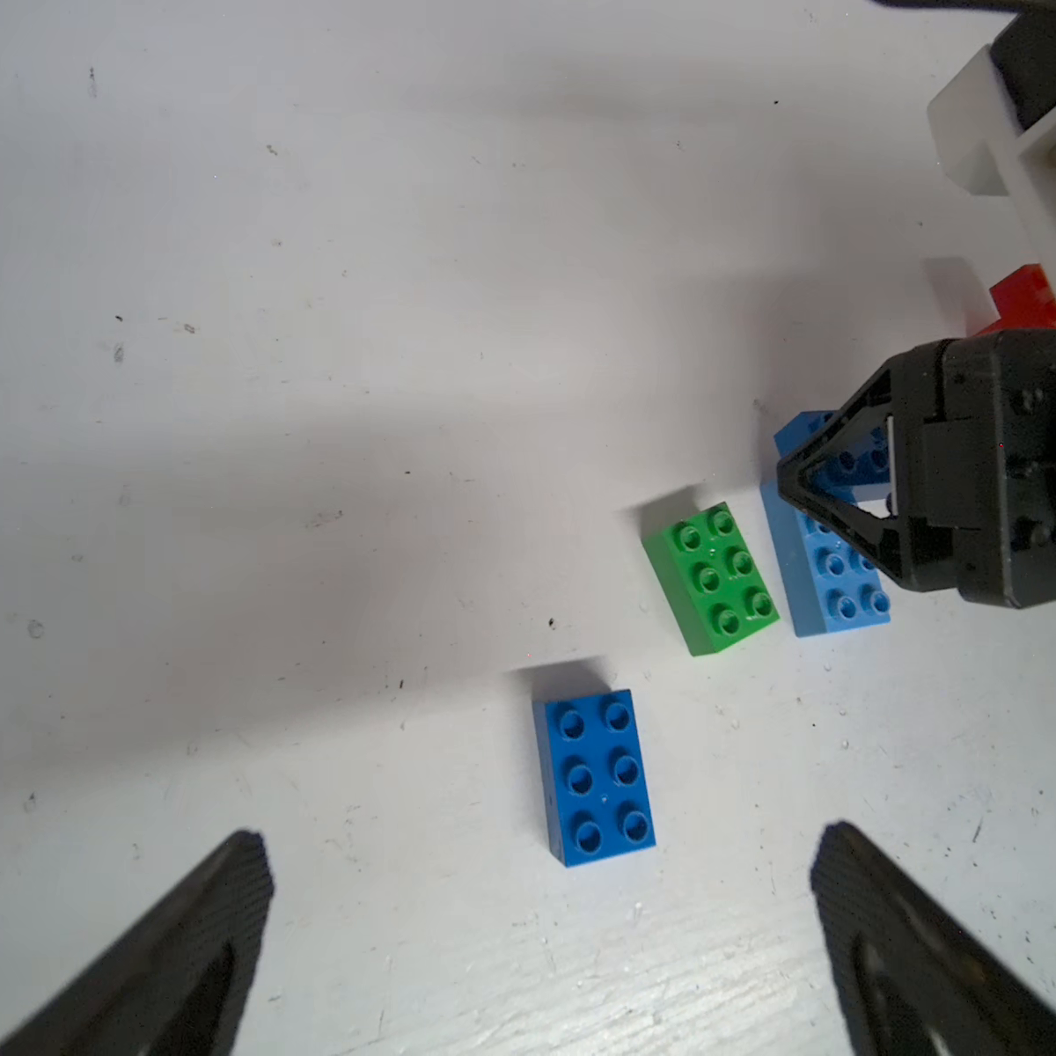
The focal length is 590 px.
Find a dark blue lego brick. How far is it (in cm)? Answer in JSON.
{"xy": [588, 731], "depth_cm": 20.1}
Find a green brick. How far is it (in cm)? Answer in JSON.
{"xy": [700, 555], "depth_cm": 22.9}
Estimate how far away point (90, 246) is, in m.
0.223
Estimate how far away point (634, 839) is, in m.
0.192
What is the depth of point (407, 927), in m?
0.190
